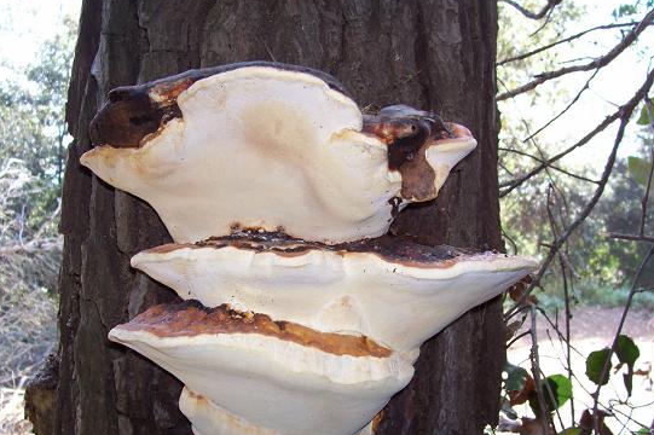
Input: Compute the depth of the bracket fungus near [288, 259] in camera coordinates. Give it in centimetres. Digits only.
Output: 58.2
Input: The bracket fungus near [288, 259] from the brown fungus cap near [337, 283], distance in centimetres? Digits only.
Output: 4.4
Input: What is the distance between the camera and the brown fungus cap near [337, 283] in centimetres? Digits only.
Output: 60.9
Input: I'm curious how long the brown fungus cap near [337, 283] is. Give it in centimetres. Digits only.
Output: 26.8
